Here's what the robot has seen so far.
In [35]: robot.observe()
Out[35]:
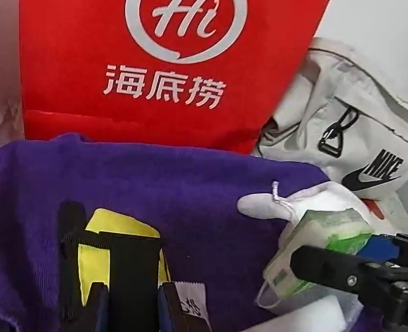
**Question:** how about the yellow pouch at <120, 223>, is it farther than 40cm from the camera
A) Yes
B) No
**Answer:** B)

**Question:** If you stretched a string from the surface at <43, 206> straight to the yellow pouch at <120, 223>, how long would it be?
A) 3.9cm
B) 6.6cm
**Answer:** B)

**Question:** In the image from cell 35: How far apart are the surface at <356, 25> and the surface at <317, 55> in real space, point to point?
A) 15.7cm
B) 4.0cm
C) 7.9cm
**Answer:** A)

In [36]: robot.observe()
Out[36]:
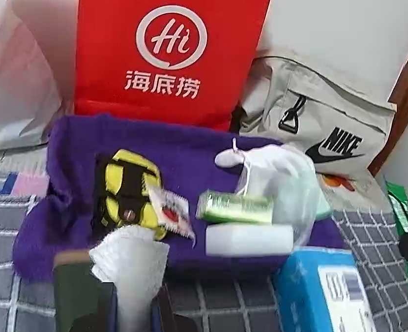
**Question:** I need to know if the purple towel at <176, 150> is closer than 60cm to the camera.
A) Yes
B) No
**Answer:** A)

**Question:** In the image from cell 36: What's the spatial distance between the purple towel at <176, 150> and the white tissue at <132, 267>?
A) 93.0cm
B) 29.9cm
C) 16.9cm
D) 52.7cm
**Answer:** B)

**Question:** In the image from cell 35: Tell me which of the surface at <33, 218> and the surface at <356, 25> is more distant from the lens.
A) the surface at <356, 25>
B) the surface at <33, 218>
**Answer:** A)

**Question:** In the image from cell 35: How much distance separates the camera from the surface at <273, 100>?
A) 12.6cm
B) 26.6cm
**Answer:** B)

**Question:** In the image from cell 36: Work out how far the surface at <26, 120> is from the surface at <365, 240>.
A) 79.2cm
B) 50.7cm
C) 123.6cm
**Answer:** B)

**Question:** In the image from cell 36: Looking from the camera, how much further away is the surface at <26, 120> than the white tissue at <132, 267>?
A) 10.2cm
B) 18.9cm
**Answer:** B)

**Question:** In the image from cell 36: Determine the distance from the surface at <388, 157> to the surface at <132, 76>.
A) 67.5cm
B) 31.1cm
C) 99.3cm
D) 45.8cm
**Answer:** A)

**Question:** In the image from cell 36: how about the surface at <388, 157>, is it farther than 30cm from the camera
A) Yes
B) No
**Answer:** A)

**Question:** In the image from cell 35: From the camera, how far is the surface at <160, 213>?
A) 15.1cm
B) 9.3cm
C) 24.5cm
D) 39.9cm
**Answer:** C)

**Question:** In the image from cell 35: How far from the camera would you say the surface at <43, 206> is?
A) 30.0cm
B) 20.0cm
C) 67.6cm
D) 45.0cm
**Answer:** B)

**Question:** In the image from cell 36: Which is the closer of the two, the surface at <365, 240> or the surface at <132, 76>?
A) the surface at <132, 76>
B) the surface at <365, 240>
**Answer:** A)

